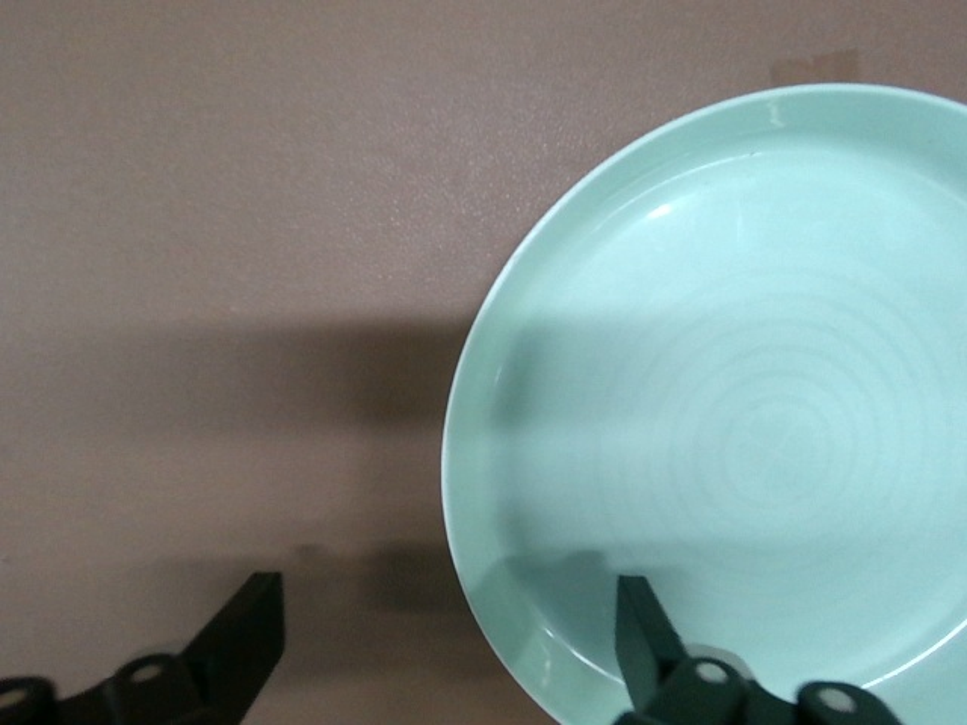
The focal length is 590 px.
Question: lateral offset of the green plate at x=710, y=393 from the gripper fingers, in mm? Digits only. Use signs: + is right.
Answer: 70

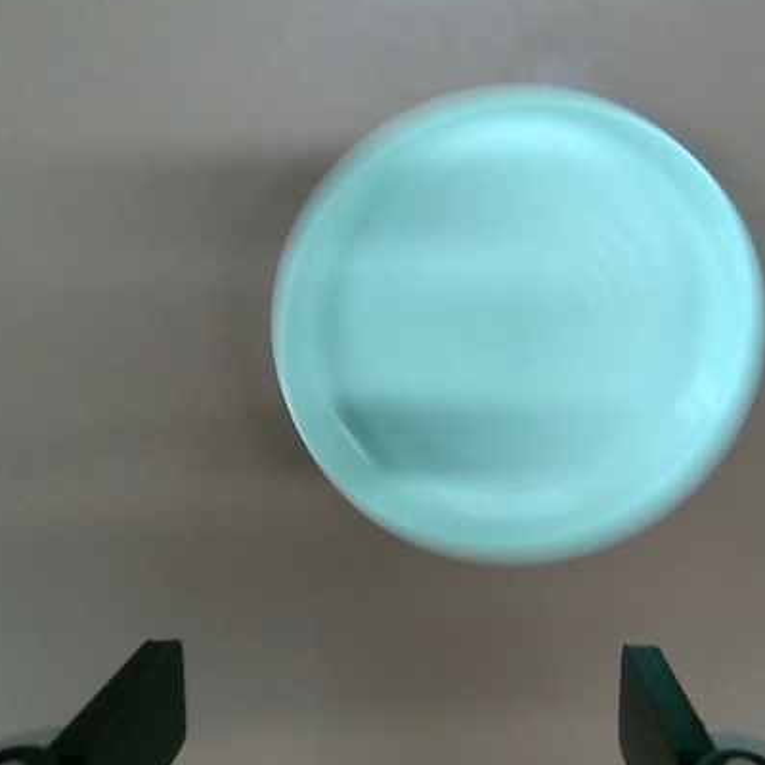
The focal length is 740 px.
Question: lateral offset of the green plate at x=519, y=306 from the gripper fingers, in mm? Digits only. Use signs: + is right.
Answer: 37

